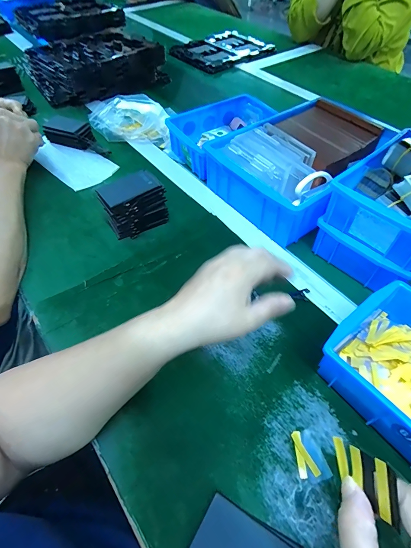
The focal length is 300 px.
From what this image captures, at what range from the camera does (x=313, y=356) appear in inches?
13.99

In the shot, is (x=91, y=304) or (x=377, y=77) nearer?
(x=91, y=304)

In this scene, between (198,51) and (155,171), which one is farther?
(198,51)

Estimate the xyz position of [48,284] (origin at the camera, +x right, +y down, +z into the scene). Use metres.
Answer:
(-0.212, 0.014, 0.413)

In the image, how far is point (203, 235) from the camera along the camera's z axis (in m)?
0.477

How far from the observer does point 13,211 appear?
43.2 centimetres

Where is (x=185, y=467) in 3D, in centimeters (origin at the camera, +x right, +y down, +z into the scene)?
(-1.9, 18.2, 28.7)

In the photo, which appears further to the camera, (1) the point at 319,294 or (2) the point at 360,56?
(2) the point at 360,56

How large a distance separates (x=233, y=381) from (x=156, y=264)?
0.638 ft

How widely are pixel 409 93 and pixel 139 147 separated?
68.6 centimetres

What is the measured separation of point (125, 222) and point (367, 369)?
1.166ft

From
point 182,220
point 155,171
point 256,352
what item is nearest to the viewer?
point 256,352

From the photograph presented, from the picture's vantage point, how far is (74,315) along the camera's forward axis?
0.382m

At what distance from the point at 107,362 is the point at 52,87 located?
74.3 cm

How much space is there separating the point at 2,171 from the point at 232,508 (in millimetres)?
524

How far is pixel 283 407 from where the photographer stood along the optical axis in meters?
0.320

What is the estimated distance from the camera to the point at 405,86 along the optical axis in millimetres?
800

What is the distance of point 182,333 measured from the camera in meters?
0.255

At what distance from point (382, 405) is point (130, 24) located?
5.219 feet

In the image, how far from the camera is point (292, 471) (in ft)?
0.934

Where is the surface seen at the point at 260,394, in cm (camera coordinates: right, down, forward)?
(5.9, 12.9, 32.8)

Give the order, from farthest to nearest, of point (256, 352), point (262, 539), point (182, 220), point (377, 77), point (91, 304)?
point (377, 77) > point (182, 220) > point (91, 304) > point (256, 352) > point (262, 539)

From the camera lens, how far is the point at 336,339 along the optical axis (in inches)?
11.93
